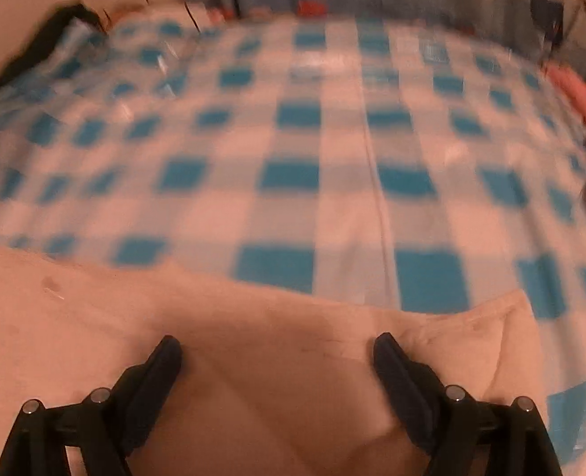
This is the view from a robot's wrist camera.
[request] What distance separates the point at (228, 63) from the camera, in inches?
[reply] It's roughly 15.1 in from the lens.
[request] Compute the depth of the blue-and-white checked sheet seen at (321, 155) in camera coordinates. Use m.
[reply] The camera is 0.253 m from the blue-and-white checked sheet seen at (321, 155).
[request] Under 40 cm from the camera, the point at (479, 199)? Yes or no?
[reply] yes
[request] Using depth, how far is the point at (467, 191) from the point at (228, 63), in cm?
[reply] Close to 39.9 cm.
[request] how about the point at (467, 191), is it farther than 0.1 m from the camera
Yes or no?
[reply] yes
